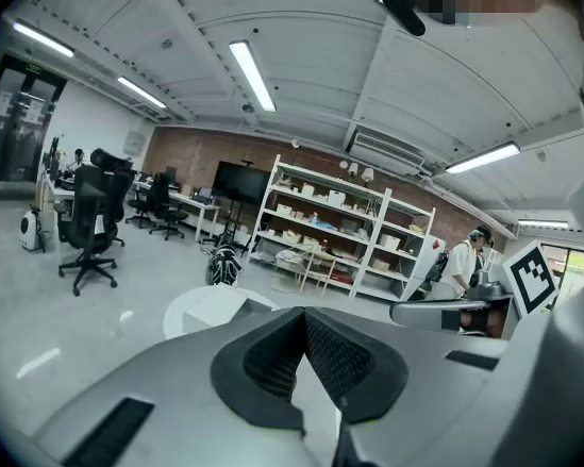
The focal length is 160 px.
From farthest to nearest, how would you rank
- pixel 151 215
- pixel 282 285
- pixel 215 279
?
pixel 151 215 → pixel 282 285 → pixel 215 279

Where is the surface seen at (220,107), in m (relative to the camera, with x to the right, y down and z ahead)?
(-1.553, -2.663, 2.745)

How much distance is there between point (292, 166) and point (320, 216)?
1.091 metres

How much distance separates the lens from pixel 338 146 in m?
3.089

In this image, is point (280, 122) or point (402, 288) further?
point (280, 122)

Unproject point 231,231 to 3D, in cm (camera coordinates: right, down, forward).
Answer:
(-119.1, -3.9, 305.8)

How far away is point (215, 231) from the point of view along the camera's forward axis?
10.765 ft

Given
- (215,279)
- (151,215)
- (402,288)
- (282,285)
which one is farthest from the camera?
(151,215)

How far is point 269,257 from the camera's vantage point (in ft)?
8.880

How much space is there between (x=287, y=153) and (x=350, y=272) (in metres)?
2.722

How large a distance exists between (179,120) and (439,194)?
21.727 ft

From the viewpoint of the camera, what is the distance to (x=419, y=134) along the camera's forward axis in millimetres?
1797

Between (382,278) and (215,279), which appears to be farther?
(382,278)

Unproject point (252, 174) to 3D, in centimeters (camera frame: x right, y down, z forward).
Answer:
(-73.9, -108.7, 284.6)

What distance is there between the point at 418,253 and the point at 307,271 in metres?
2.016

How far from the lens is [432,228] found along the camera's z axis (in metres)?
2.821

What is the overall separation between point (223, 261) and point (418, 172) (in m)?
3.489

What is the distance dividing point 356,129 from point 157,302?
349.0cm

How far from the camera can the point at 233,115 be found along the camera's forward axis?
3021 millimetres

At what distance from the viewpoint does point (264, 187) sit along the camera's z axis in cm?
286.2

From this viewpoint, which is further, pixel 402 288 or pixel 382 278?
pixel 382 278

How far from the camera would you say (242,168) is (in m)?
2.843

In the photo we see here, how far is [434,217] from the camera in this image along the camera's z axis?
2.796 m
